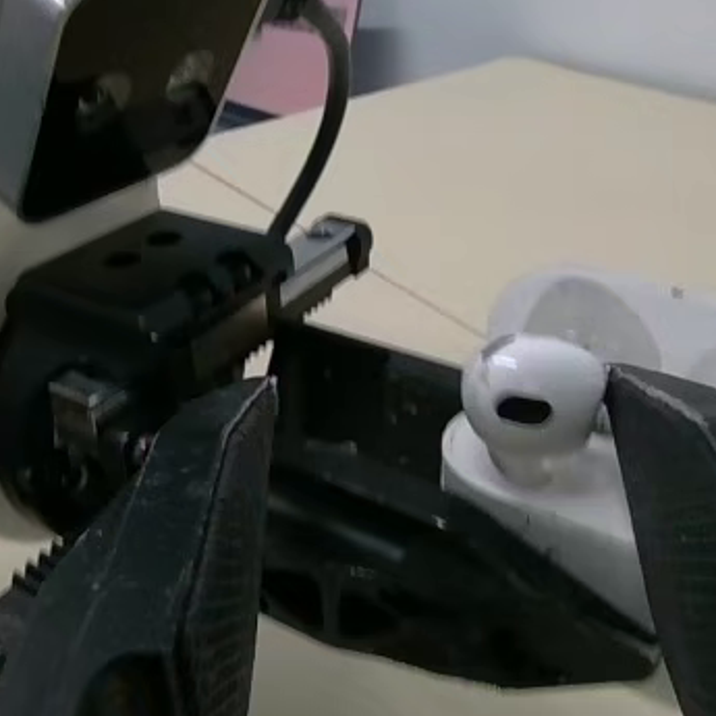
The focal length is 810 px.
> Width across the white earbud near <532, 389>, please.
About 1.7 cm.
> I'd like the distance from the camera to the white earbud near <532, 389>.
About 9.5 cm.
